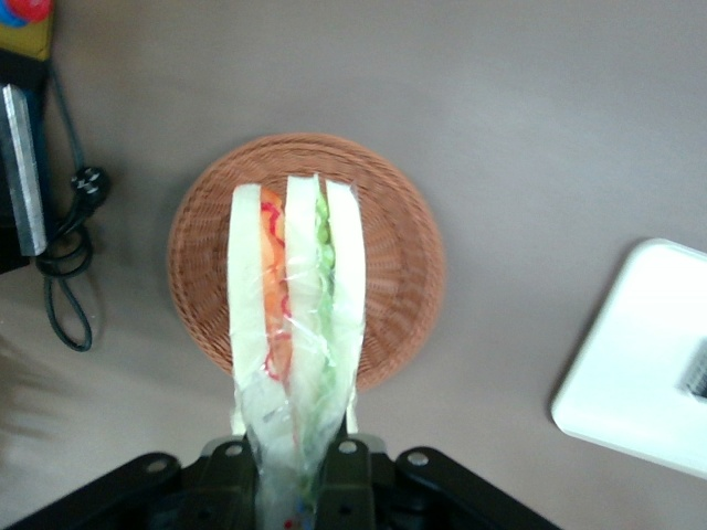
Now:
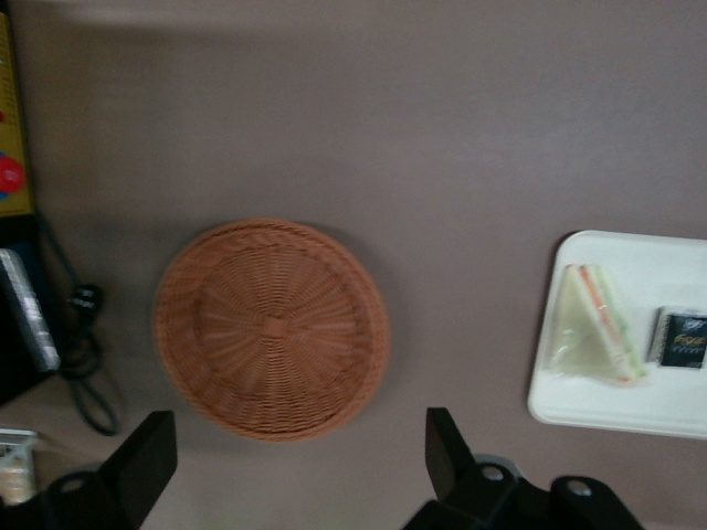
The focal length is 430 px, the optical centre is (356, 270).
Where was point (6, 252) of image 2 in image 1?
[9, 90]
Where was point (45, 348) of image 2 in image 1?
[35, 229]
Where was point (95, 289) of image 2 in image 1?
[103, 176]
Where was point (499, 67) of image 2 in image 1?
[634, 37]
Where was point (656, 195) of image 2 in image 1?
out of view
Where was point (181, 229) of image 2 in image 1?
[226, 129]
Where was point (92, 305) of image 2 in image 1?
[97, 193]
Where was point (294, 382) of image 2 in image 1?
hidden
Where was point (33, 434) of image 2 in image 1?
out of view
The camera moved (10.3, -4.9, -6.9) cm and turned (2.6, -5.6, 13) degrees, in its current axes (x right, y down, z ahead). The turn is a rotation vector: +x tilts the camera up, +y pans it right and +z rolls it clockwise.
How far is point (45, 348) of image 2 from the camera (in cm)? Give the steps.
Match in image 1: (35, 229)
Lens distortion: small
Without the rotation = (35, 229) rotated by (-2.6, 5.6, -13) degrees = (97, 314)
Shift in x = 97 - 45 = 52 px
Pixels from centre = 97 - 356 = -259 px
Depth = (focal length * move right - pixels from centre * move ahead) / shift = (430 * 10.3 - (-259) * (-6.9)) / 52 = (4429 - 1787.1) / 52 = 2641.9 / 52 = 50.8 cm
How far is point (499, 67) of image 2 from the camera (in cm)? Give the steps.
Match in image 1: (634, 37)
Lens distortion: small
Without the rotation = (634, 37) rotated by (-2.6, 5.6, -13) degrees = (627, -15)
Shift in x = 627 - 499 = 128 px
Pixels from centre = 627 - 356 = 271 px
Depth = (focal length * move right - pixels from centre * move ahead) / shift = (430 * 10.3 - 271 * (-6.9)) / 128 = (4429 - (-1869.9)) / 128 = 6298.9 / 128 = 49.2 cm
